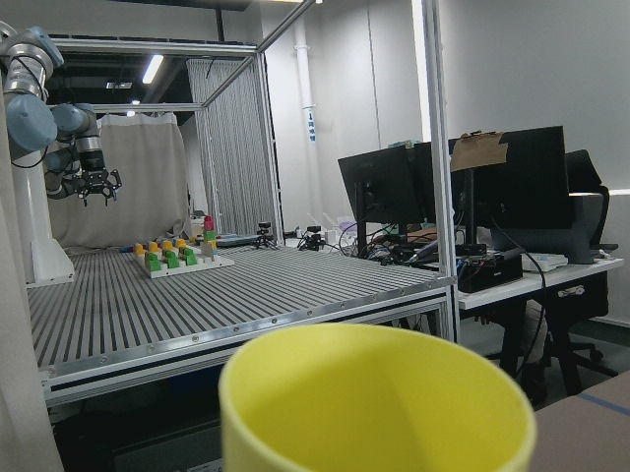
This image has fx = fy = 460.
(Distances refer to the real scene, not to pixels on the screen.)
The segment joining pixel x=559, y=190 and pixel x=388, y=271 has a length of 23.6 inches.
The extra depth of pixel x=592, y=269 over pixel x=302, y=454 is 49.3 inches.
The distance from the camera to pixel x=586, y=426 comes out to 14.8 inches.
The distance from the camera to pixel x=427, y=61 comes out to 42.9 inches.
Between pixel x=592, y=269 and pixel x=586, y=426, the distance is 46.8 inches.
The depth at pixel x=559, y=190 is 54.7 inches.
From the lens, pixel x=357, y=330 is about 6.0 inches away.
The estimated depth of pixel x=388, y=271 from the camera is 50.4 inches.
